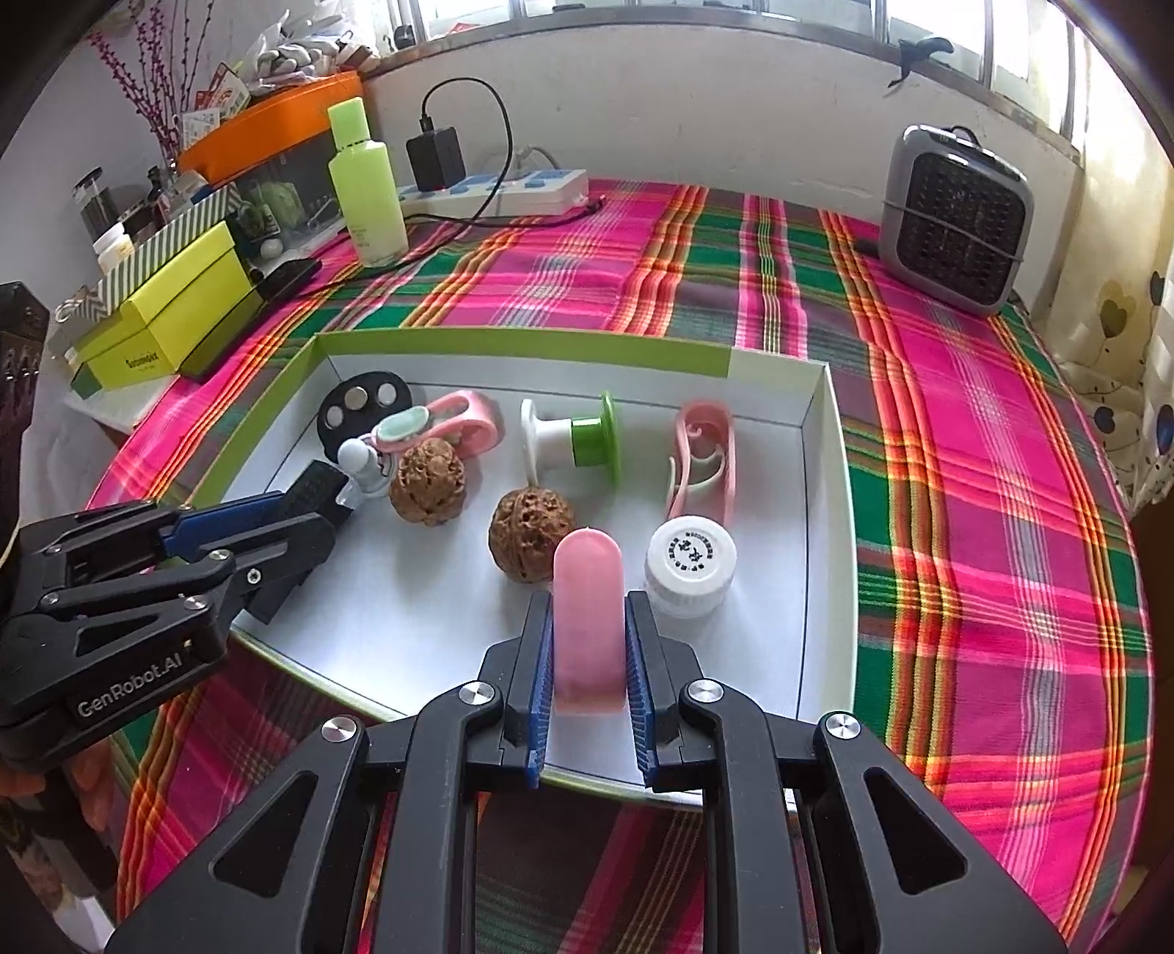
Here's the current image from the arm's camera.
<question>the white cap seen at (692, 562) how wide
Report lengths in millimetres. A rough figure will do. Answer in JSON.</question>
<answer>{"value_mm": 26}</answer>
<question>Checking: how far is the pink rounded bar seen at (588, 617) from my camera right now, in millimetres? A rough figure will do. Answer in JSON.</question>
<answer>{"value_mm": 106}</answer>
<question>dist the white cap seen at (692, 562) to the green-white spool seen at (580, 441), in millimetres? A rough figure will do. Answer in JSON.</question>
<answer>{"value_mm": 53}</answer>
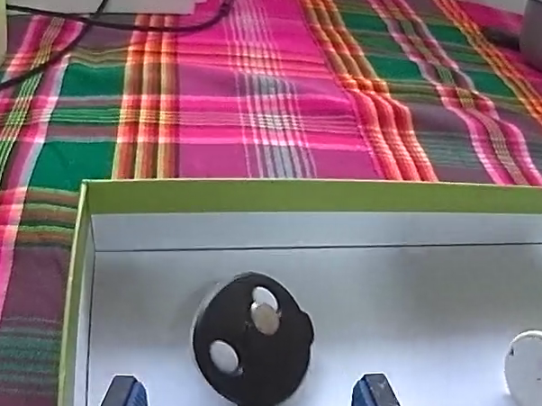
<question>the black round disc seen at (254, 344) how wide
Report lengths in millimetres. A rough figure will do. Answer in JSON.</question>
<answer>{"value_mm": 39}</answer>
<question>Checking: how far is the black round disc seen at (254, 344) from my camera right now, in millimetres? A rough figure will do. Answer in JSON.</question>
<answer>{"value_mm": 164}</answer>
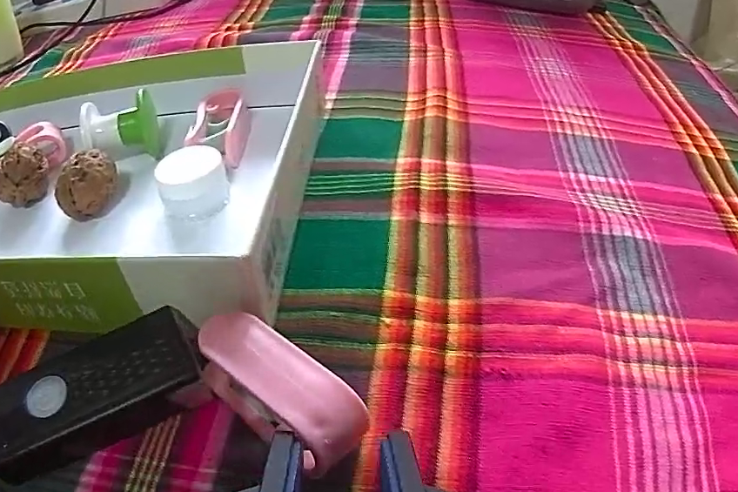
<question>the pink oblong case seen at (284, 377) how wide
Report lengths in millimetres. A rough figure will do. Answer in JSON.</question>
<answer>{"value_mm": 19}</answer>
<question>Checking: how far is the white jar seen at (191, 184) from my camera right now, in millimetres? A rough figure will do. Answer in JSON.</question>
<answer>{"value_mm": 187}</answer>
